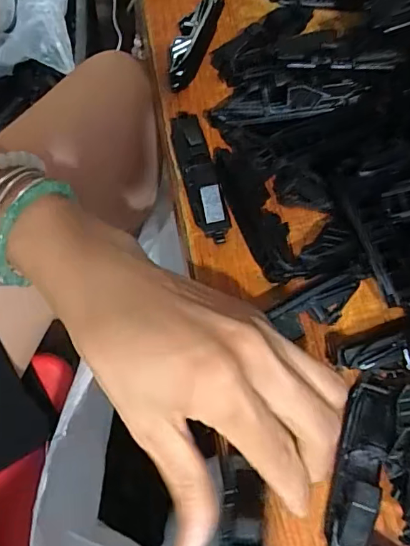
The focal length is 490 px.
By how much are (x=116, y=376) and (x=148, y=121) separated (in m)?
0.197

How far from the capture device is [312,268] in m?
0.252

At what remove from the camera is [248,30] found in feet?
0.971

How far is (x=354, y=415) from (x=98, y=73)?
0.888 feet

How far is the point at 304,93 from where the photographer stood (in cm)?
26.8

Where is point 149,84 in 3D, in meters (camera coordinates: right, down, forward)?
(-0.039, -0.132, 0.331)

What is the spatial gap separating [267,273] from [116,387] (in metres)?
0.101

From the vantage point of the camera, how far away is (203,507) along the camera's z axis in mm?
200

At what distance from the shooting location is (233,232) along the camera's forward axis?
0.268 metres

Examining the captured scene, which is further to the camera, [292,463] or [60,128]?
[60,128]

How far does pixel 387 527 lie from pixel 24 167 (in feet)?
0.766

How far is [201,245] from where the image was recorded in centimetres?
27.0

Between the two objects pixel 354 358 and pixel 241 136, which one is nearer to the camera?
pixel 354 358

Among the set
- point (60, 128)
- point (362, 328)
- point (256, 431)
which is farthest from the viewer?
point (60, 128)

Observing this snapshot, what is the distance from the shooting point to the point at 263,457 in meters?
0.191

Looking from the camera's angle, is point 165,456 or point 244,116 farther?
point 244,116

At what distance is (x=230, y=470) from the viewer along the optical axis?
0.225m

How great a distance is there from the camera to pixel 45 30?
2.181 ft

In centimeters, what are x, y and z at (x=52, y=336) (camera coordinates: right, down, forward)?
(-13.2, 5.4, 42.9)

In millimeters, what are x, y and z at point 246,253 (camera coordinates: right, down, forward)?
(22, -11, 267)

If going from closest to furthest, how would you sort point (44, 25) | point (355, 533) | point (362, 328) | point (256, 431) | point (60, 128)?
1. point (256, 431)
2. point (355, 533)
3. point (362, 328)
4. point (60, 128)
5. point (44, 25)

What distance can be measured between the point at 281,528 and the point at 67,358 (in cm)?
26.0

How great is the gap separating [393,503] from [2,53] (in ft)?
2.326
